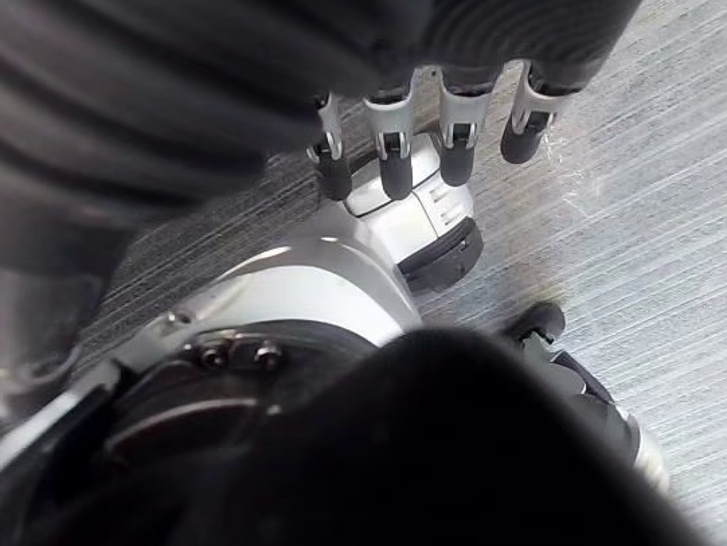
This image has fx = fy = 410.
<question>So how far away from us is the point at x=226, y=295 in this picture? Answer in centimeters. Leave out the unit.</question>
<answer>18.7</answer>
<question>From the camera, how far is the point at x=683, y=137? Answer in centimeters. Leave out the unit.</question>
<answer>59.7</answer>
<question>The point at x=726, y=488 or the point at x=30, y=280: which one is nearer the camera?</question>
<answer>point at x=30, y=280</answer>
